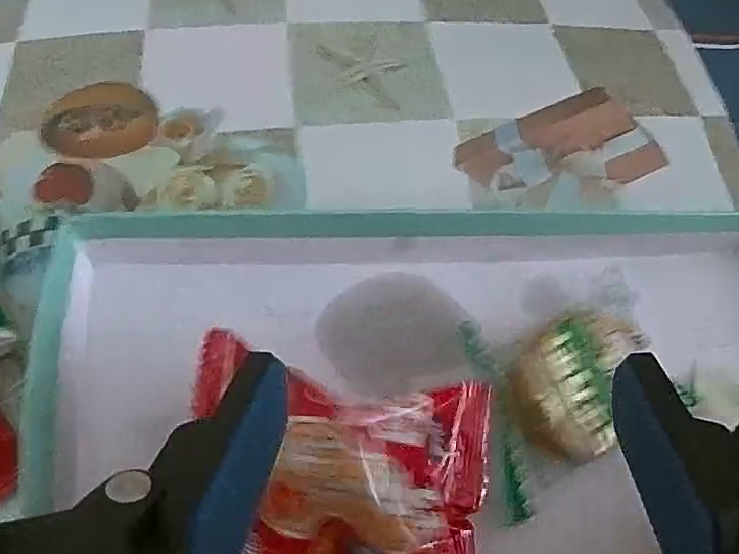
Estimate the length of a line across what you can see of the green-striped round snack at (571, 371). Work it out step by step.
Actual size ≈ 5.0 cm
Endpoints: (549, 451), (589, 308)
Apparent size = √((589 − 549)² + (451 − 308)²) = 148 px
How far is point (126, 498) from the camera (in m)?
0.069
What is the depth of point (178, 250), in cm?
19.8
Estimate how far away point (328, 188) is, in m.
0.236
